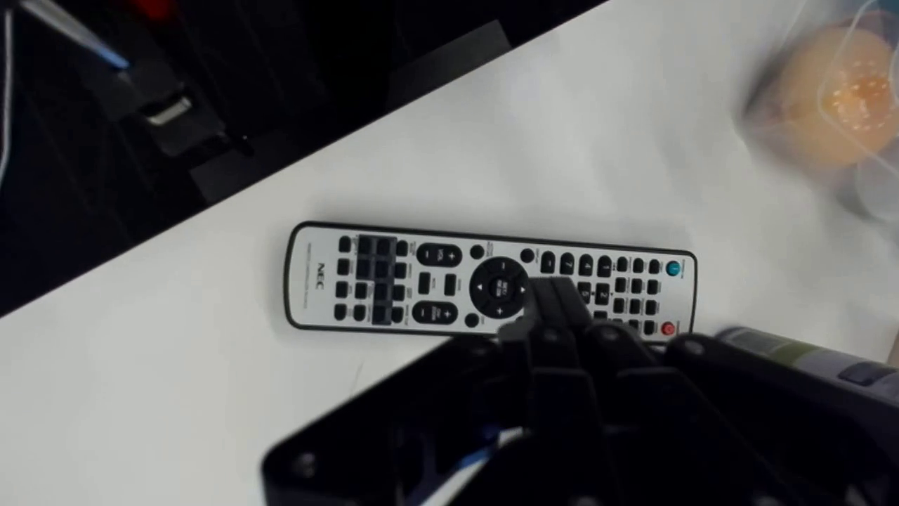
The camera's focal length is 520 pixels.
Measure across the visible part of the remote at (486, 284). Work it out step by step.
Physical size: about 21.8 cm
Edges: (284, 274), (695, 295)
Size in the image = sqrt((695 - 284)^2 + (295 - 274)^2) = 412 px
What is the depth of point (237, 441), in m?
0.258
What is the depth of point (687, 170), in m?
0.299
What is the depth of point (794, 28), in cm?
30.5
